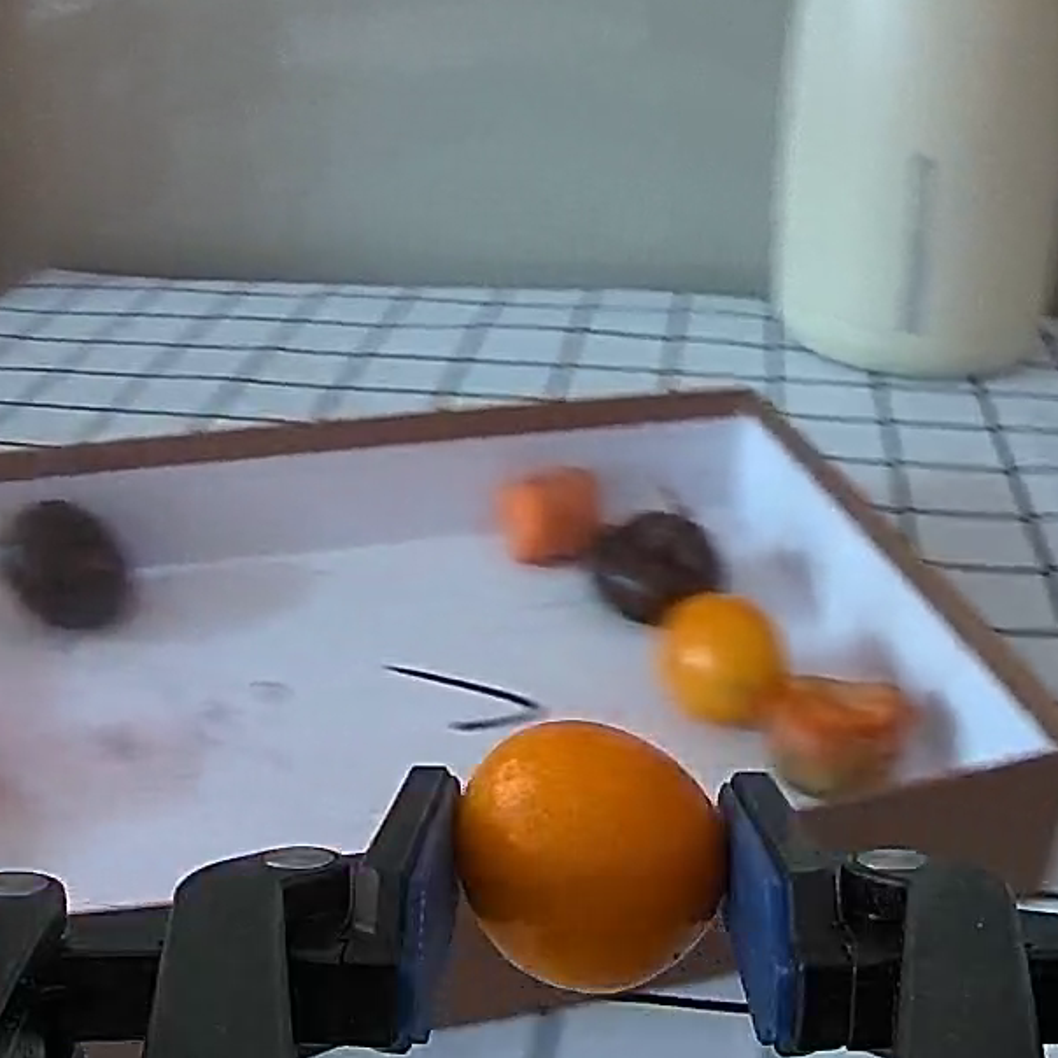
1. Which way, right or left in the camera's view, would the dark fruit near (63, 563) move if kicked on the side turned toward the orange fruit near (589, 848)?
left
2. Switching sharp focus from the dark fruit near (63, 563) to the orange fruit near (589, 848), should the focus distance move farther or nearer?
nearer
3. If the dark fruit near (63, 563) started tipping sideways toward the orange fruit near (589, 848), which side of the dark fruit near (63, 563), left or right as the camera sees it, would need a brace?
right
